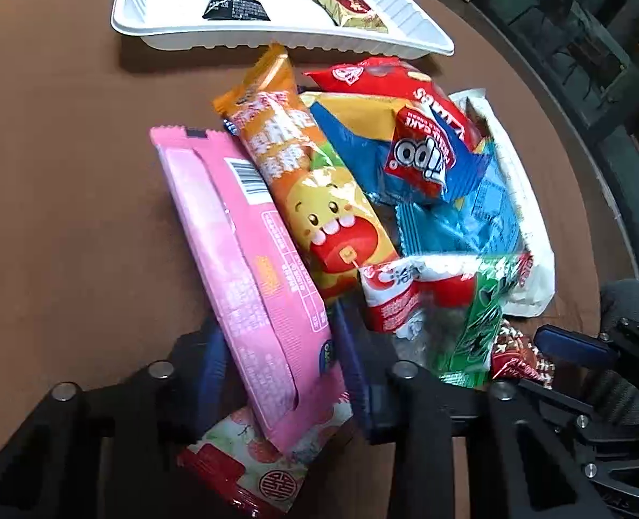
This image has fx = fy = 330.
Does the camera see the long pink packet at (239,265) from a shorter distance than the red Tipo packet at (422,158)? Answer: yes
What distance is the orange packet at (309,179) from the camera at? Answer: 12.1 centimetres
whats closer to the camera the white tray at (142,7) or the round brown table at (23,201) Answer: the round brown table
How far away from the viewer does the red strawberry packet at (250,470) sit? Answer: 10.7 centimetres
